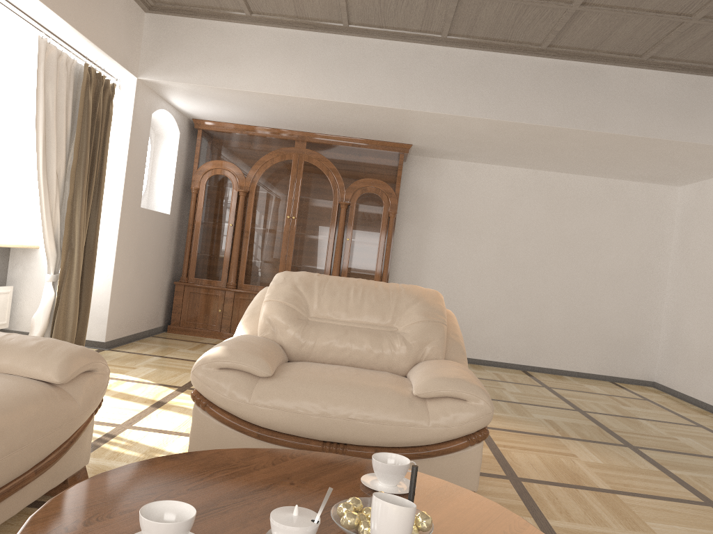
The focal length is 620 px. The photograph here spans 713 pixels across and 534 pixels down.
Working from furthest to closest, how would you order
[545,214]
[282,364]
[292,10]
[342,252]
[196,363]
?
[545,214]
[342,252]
[292,10]
[282,364]
[196,363]

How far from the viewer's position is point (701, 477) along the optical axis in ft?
11.7

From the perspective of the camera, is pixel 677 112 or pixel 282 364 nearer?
pixel 282 364

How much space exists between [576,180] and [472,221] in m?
1.27

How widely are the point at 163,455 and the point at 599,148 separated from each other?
4.63 meters

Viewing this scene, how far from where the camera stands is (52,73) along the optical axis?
421 centimetres

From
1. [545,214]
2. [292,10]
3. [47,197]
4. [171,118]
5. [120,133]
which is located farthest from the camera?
[545,214]

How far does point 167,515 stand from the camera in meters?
1.21

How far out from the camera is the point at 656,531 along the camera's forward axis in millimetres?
2635

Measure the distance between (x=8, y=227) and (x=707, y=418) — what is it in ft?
20.4

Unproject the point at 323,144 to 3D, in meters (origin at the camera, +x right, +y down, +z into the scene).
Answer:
(-0.35, -1.30, 6.59)

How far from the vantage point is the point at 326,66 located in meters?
5.14

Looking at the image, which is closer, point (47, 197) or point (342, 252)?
point (47, 197)

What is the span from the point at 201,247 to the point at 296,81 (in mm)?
2307

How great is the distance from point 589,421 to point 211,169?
443 cm

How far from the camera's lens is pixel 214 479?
156 cm

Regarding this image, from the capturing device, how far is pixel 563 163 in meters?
6.54

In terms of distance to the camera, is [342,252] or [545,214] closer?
[342,252]

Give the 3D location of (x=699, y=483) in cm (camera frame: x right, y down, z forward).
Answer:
(190, 120, 342)

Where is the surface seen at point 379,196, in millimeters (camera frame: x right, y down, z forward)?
(248, -751, 6562)

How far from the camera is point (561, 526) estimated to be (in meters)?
2.56

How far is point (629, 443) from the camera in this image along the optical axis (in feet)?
13.7

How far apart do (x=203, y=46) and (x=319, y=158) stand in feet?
5.91
